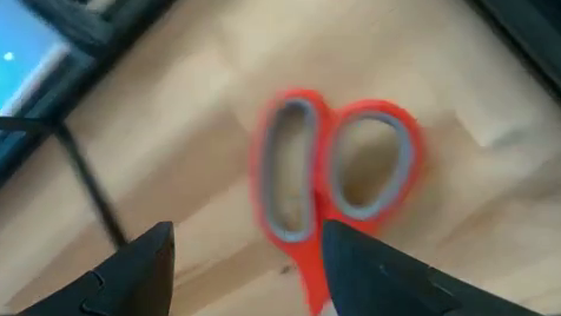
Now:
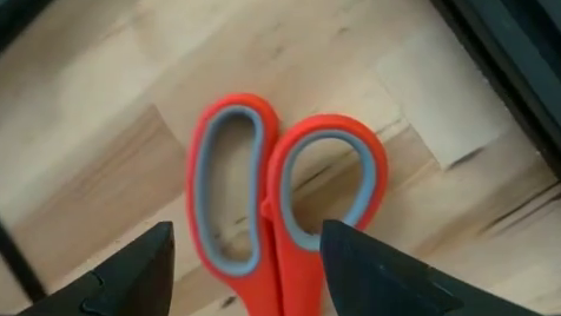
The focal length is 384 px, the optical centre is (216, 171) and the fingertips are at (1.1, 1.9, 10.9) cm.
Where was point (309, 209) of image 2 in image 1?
[358, 187]
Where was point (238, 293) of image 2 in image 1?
[295, 260]
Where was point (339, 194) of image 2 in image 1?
[385, 173]
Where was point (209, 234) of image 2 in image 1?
[270, 206]
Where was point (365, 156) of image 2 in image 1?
[404, 136]
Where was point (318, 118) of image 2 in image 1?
[362, 103]
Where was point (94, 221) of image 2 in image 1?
[177, 197]
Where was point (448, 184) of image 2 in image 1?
[487, 163]
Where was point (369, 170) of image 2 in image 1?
[407, 148]
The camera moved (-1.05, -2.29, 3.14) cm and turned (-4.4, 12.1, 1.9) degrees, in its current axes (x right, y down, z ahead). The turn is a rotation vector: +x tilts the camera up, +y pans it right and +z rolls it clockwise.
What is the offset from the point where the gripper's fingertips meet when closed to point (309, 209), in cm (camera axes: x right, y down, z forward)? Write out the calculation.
Match in image 1: (358, 187)
Lens distortion: small
With the camera's turn undone = (358, 187) rotated by (4.4, -12.1, -1.9) degrees = (271, 154)
Parallax in y = 154 - 209 = -55 px
Pixels from centre = 154 - 171 = -17 px
Depth = (focal length * move down - pixels from centre * move ahead) / parallax = (384 * (-2.29) - (-17) * 3.14) / (-55) = (-879.36 - (-53.38)) / (-55) = -825.98 / (-55) = 15.0 cm
Right of the camera = (x - centre x) * depth / focal length = (309 - 216) * 15.0 / 384 = 3.6 cm
Down from the camera = (y - centre y) * depth / focal length = (209 - 171) * 15.0 / 384 = 1.5 cm
Offset = (right, down, depth) - fingertips = (3.6, 1.5, 15.0) - (1.1, 1.9, 10.9) = (2.5, -0.4, 4.1) cm
Is that point where the fingertips would close? no
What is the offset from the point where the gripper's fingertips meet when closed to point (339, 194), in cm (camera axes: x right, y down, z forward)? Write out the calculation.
Match in image 1: (385, 173)
Lens distortion: small
With the camera's turn undone = (385, 173) rotated by (4.4, -12.1, -1.9) degrees = (295, 140)
Parallax in y = 140 - 194 = -54 px
Pixels from centre = 140 - 171 = -31 px
Depth = (focal length * move down - pixels from centre * move ahead) / parallax = (384 * (-2.29) - (-31) * 3.14) / (-54) = (-879.36 - (-97.34)) / (-54) = -782.02 / (-54) = 14.5 cm
Right of the camera = (x - centre x) * depth / focal length = (339 - 216) * 14.5 / 384 = 4.6 cm
Down from the camera = (y - centre y) * depth / focal length = (194 - 171) * 14.5 / 384 = 0.9 cm
Offset = (right, down, depth) - fingertips = (4.6, 0.9, 14.5) - (1.1, 1.9, 10.9) = (3.5, -1.0, 3.6) cm
Is that point where the fingertips would close? no
